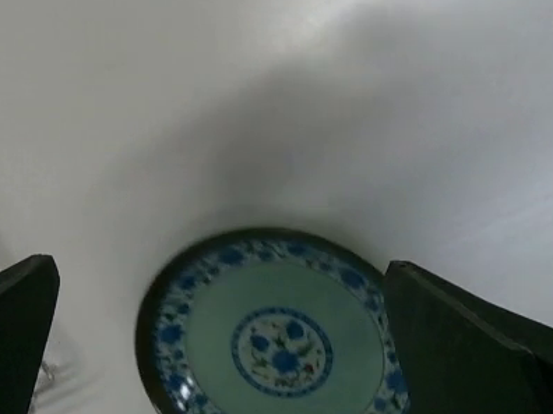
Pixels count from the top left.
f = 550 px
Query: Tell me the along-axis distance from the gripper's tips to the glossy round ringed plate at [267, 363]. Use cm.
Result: 4 centimetres
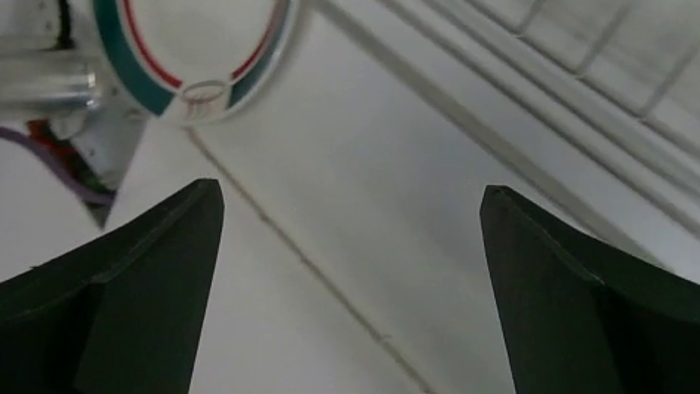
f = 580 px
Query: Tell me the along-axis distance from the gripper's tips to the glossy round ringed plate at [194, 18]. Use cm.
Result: 22 centimetres
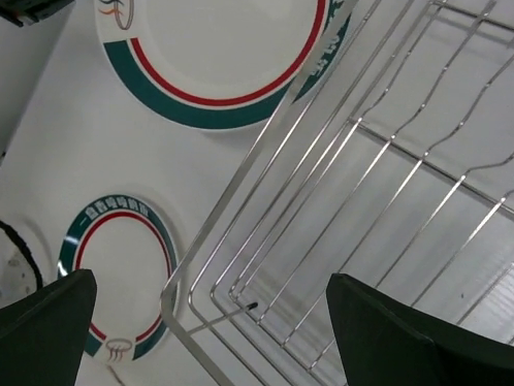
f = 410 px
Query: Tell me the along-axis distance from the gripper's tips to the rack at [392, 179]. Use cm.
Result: 17 centimetres
